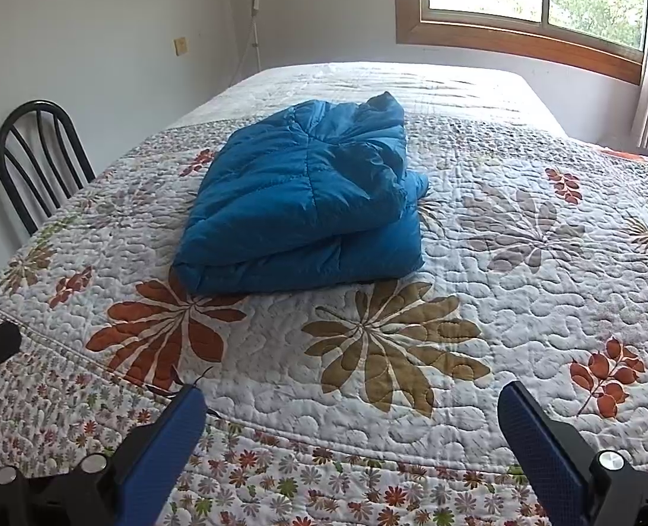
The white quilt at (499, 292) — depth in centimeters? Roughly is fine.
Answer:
30cm
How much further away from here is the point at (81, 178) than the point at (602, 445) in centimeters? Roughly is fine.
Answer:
91cm
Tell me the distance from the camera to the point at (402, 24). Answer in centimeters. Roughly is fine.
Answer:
163cm
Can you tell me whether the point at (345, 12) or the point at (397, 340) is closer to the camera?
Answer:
The point at (397, 340)
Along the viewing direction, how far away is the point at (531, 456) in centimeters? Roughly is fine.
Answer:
8cm
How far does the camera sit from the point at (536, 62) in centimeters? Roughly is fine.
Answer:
150cm
